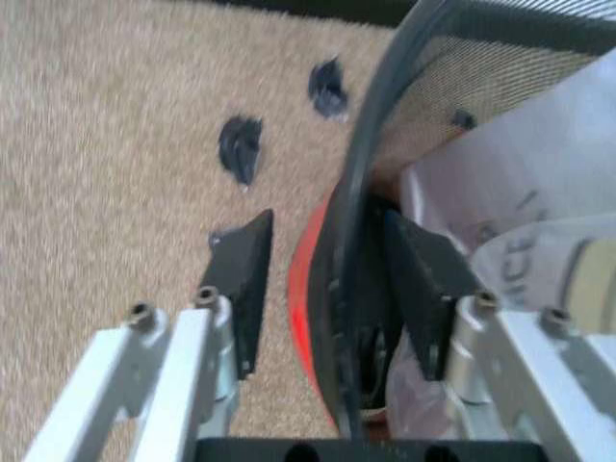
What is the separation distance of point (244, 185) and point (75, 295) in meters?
0.19

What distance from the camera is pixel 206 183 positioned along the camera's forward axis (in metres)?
0.35

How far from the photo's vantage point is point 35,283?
30.2 centimetres

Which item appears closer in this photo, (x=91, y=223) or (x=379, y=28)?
(x=91, y=223)

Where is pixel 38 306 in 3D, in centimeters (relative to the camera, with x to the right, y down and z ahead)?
(-26.0, 5.3, 30.0)

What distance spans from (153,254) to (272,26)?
9.71 inches

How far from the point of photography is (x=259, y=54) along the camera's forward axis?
378mm

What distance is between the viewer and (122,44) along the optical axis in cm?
34.6

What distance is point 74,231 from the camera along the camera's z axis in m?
0.32

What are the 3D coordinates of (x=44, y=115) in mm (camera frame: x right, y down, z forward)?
(-272, -92, 322)

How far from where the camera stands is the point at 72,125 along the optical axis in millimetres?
326

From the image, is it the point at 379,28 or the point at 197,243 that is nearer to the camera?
the point at 197,243

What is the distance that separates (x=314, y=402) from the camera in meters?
0.35

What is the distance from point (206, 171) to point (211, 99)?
0.07 meters

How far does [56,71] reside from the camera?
1.078 ft

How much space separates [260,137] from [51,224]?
22.4cm
